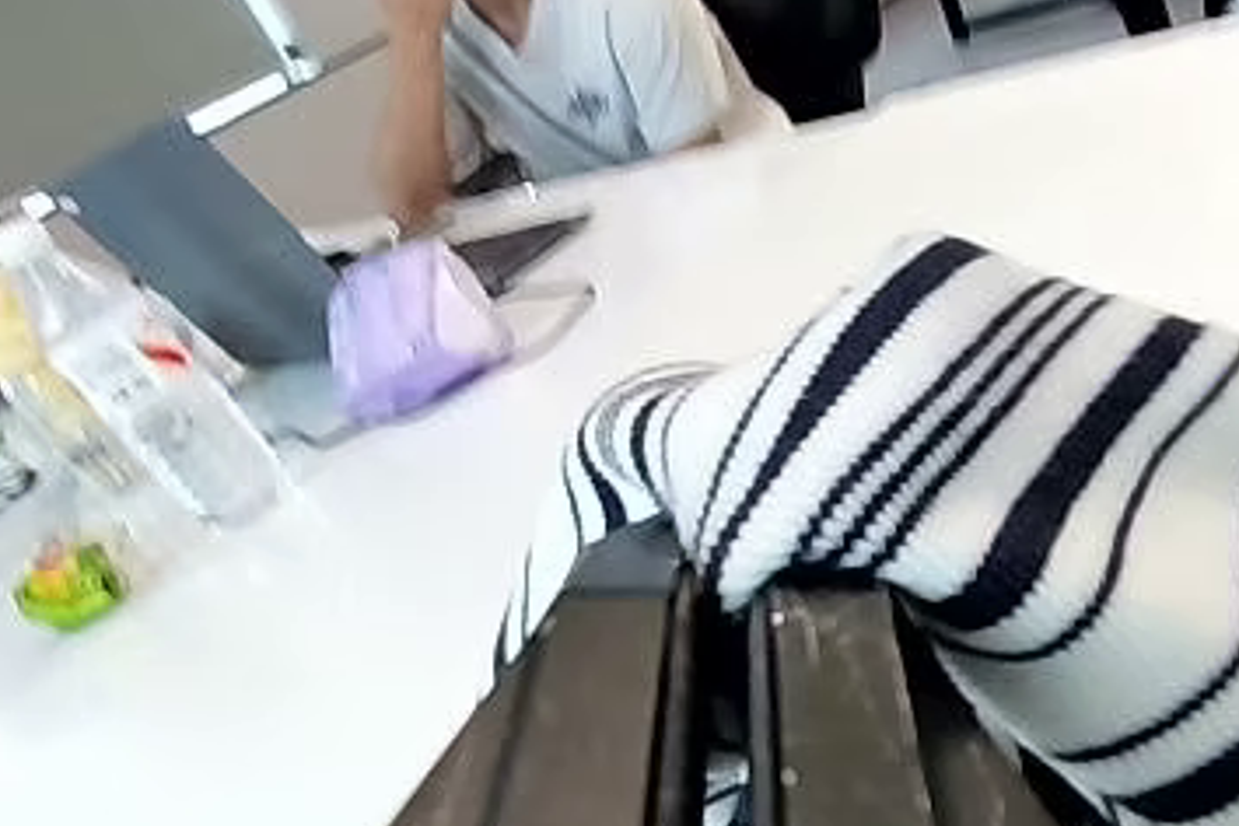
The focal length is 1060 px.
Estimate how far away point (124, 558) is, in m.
0.725
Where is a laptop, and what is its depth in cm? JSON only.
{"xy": [250, 236], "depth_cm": 83.1}
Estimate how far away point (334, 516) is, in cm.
63.1
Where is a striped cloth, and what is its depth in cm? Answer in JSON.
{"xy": [1170, 575], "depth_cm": 8.5}
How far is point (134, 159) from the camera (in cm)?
82.2
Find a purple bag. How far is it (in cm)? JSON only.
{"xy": [411, 320], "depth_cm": 71.9}
